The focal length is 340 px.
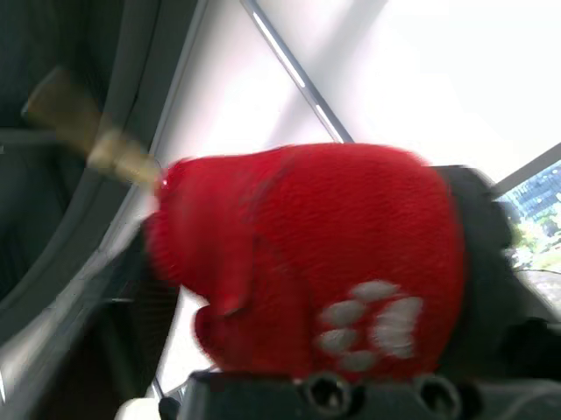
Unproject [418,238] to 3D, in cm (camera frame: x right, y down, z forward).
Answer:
(2.7, 0.6, 6.7)

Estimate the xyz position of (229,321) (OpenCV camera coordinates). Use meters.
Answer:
(-0.011, 0.024, 0.072)

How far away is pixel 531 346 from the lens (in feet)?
0.204

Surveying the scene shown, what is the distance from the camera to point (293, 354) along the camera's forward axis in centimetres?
7.2

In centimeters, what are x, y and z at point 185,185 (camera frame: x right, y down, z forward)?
(-2.1, -0.5, 7.5)

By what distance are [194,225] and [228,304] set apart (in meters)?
0.018

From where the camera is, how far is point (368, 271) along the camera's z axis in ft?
0.219

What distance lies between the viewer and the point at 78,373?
0.058m

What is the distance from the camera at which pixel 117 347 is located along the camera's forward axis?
6.5 cm

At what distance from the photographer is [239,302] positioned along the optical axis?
0.069 metres

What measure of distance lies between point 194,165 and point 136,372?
4.5 centimetres

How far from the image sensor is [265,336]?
7.1 cm

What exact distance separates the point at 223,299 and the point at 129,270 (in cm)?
2.0

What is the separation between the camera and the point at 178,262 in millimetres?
73

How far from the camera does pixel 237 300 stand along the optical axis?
0.069m

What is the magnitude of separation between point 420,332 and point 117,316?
5.9cm

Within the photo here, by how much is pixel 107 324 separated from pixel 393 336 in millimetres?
56

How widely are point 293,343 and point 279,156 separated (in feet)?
0.128
